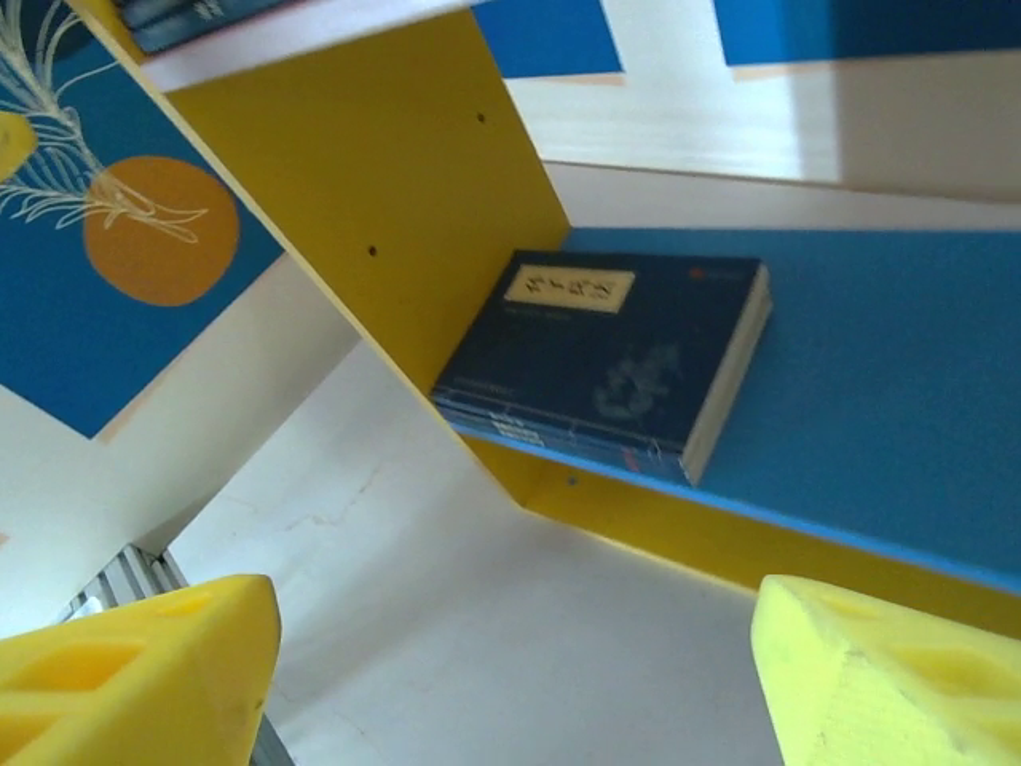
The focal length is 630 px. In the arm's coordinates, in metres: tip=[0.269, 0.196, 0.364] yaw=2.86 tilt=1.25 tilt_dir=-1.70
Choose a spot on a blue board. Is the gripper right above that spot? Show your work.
Blue board: pixel (870, 438)
Spot straight below the gripper: below the picture
Error right in the picture ~ 0.094 m
Error up in the picture ~ 0.143 m
Picture right, in the arm's axes = (cos(yaw), sin(yaw)) = (cos(2.86), sin(2.86)) = (-0.961, 0.278)
Picture up, in the arm's axes = (-sin(yaw), cos(yaw)) = (-0.278, -0.961)
Move = error right * picture right + error up * picture up = 0.094 * (-0.961, 0.278) + 0.143 * (-0.278, -0.961) = (-0.130, -0.111) m
Target = tip + move = (0.269, 0.196) + (-0.130, -0.111) = (0.139, 0.085) m
Length of the move = sqrt((-0.130)**2 + (-0.111)**2) = 0.171 m
Lined up (within 0.02 m)? 0.171 >= 0.02, so no
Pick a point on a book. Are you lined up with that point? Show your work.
Book: pixel (608, 359)
Spot straight below the gripper: below the picture
Error right in the picture ~ -0.020 m
Error up in the picture ~ 0.219 m
Picture right, in the arm's axes = (cos(yaw), sin(yaw)) = (cos(2.86), sin(2.86)) = (-0.961, 0.278)
Picture up, in the arm's axes = (-sin(yaw), cos(yaw)) = (-0.278, -0.961)
Move = error right * picture right + error up * picture up = -0.020 * (-0.961, 0.278) + 0.219 * (-0.278, -0.961) = (-0.042, -0.216) m
Target = tip + move = (0.269, 0.196) + (-0.042, -0.216) = (0.227, -0.020) m
Length of the move = sqrt((-0.042)**2 + (-0.216)**2) = 0.220 m
Lined up (within 0.02 m)? 0.220 >= 0.02, so no
